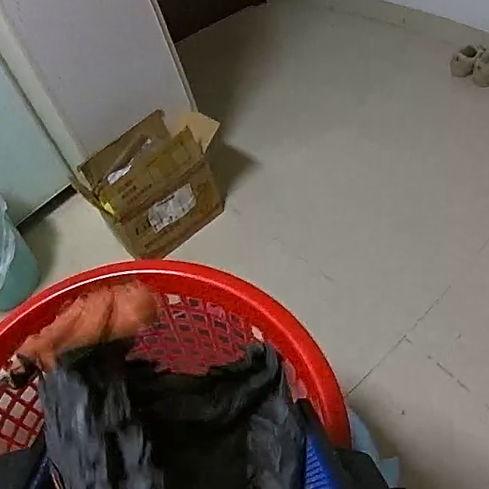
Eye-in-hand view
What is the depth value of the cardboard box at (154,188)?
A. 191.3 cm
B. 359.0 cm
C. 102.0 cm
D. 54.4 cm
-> C. 102.0 cm
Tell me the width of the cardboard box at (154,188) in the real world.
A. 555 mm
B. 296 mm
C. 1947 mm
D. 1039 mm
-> B. 296 mm
